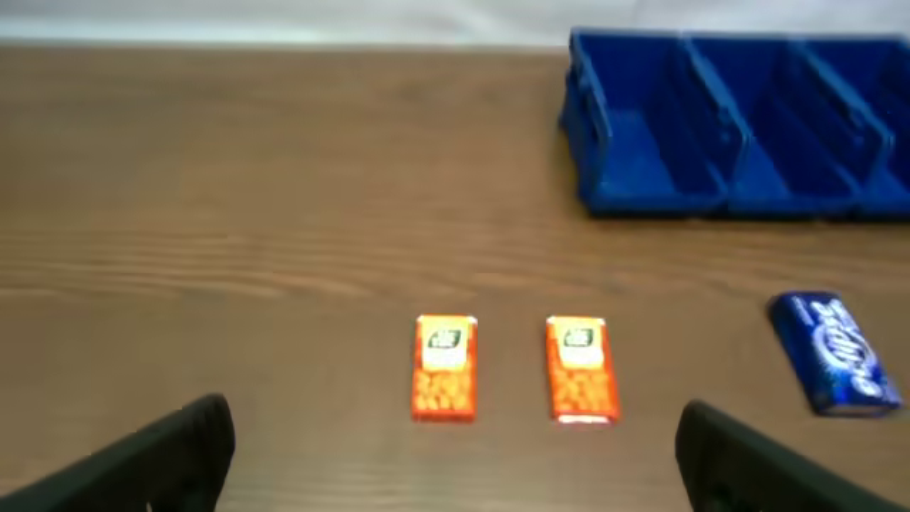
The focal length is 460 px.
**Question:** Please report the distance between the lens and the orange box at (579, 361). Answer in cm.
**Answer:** about 27.9 cm

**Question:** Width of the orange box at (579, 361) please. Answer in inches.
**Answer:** about 1.5 in

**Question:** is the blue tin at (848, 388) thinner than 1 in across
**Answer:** no

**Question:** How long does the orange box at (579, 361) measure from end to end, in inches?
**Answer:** about 2.5 in

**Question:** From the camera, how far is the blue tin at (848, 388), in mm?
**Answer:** about 261 mm

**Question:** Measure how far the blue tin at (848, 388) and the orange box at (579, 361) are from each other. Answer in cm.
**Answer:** about 15.0 cm

